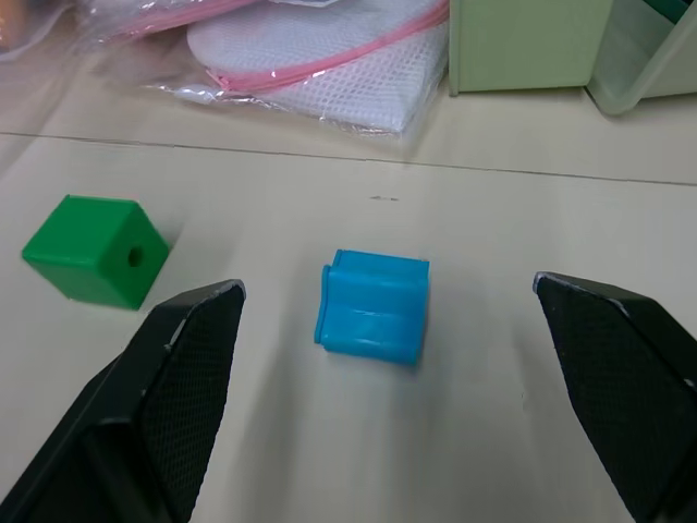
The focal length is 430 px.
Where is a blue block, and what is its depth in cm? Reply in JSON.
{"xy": [374, 307], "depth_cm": 12.7}
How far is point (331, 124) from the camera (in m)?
0.214
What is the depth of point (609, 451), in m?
0.075
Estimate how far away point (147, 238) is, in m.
0.158
